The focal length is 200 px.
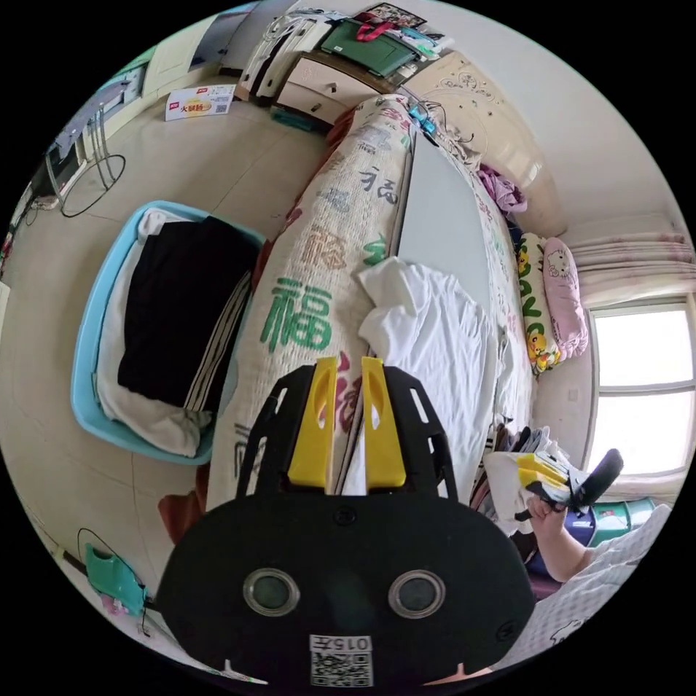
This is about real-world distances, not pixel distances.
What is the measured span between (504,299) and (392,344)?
868 millimetres

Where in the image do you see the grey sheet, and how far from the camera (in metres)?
(435, 217), 0.510 metres

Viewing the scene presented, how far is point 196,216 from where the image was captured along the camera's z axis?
36.4 centimetres

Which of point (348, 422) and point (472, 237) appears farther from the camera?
point (472, 237)

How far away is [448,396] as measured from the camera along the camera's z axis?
0.431 meters

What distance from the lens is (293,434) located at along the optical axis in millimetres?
73

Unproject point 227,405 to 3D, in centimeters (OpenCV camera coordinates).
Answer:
(-16.6, 7.8, 24.5)

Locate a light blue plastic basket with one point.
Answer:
(86,362)

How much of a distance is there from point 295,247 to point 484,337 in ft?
2.033

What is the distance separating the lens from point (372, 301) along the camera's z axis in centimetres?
36.2

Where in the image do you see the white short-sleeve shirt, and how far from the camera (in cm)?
(435,348), 42.1 cm

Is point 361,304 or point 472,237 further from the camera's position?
point 472,237

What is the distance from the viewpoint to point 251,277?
0.434 metres

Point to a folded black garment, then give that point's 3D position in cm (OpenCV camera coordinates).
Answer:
(173, 312), at (-35.7, -7.6, 32.6)

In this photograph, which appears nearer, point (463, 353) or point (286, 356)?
point (286, 356)

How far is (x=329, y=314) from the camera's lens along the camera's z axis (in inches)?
12.40

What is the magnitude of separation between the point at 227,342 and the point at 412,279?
42.5 centimetres

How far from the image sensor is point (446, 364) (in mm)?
439

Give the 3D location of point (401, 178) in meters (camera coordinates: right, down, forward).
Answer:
(0.157, -0.503, 0.473)

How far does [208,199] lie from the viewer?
63.7cm

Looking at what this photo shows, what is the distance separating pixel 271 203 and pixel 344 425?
0.999 m
